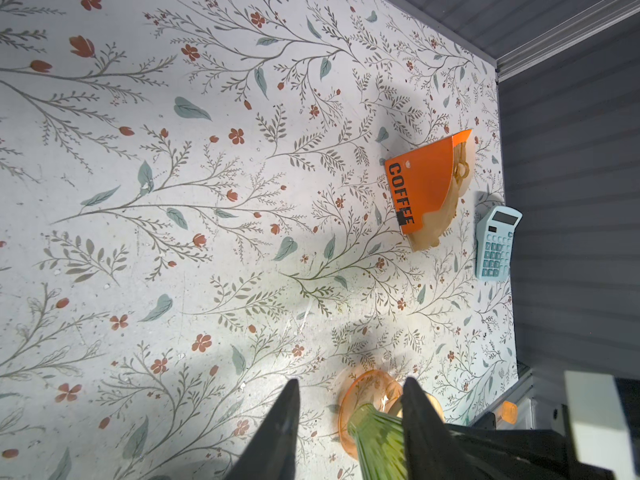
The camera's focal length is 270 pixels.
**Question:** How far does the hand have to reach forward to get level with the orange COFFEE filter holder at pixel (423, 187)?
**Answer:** 0.301 meters

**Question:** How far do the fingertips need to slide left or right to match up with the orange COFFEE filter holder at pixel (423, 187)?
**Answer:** 0.106 meters right

